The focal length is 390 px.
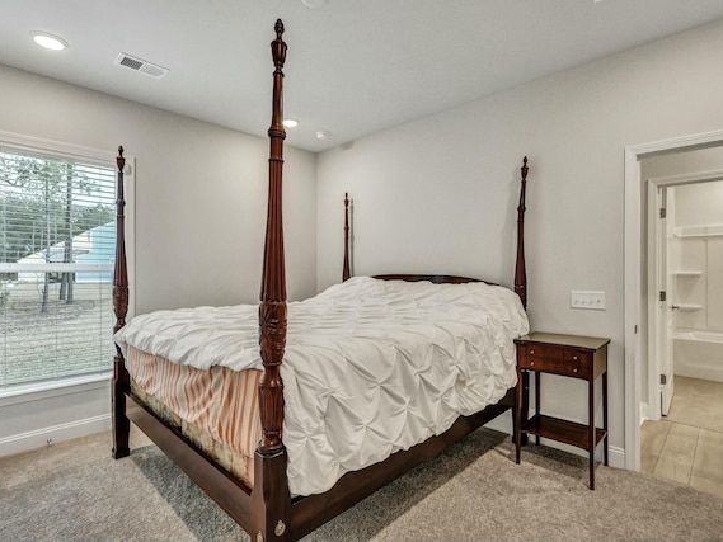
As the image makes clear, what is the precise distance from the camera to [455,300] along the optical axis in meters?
2.77

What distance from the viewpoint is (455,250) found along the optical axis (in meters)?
3.31

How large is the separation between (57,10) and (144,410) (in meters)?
2.24

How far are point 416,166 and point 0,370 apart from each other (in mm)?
3531

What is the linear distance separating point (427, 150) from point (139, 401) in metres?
2.93

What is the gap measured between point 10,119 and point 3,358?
1640mm

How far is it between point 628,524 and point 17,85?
4.51 m

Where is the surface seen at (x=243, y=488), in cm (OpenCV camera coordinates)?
(-43, 80, 145)

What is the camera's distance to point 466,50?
2.46 meters

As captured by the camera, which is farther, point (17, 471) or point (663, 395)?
point (663, 395)

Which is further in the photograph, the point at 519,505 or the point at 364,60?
the point at 364,60

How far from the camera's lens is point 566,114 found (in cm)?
268

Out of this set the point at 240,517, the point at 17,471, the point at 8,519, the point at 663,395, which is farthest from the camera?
the point at 663,395

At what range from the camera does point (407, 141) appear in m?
3.68

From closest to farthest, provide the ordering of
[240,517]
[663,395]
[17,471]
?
[240,517] → [17,471] → [663,395]

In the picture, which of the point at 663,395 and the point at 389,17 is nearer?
the point at 389,17

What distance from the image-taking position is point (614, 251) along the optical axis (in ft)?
8.07

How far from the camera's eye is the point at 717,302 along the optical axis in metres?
4.27

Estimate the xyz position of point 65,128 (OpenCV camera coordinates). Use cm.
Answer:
(-218, -105, 293)

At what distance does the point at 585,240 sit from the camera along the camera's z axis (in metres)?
2.59

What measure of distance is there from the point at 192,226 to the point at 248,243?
57 centimetres

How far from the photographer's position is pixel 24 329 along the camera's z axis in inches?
112

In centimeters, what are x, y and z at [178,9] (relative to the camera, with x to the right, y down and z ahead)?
(-98, -141, 212)
